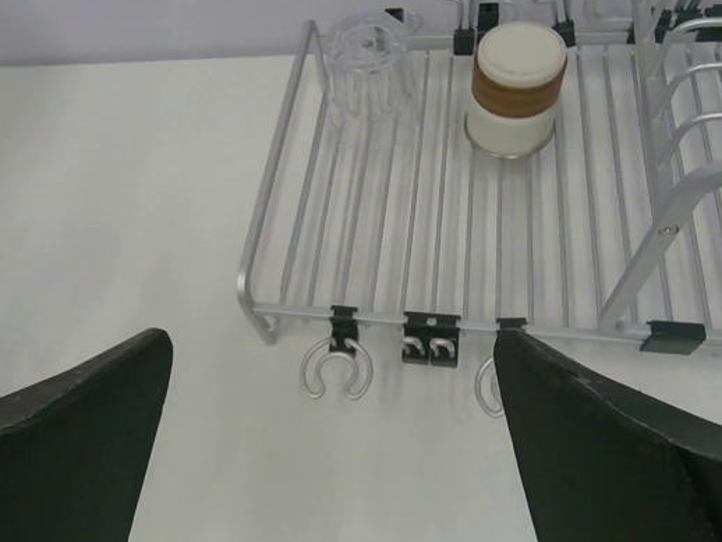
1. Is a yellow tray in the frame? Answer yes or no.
no
2. Compute the depth of the upturned brown cup in camera coordinates. Answer in cm.
Roughly 40.4 centimeters.
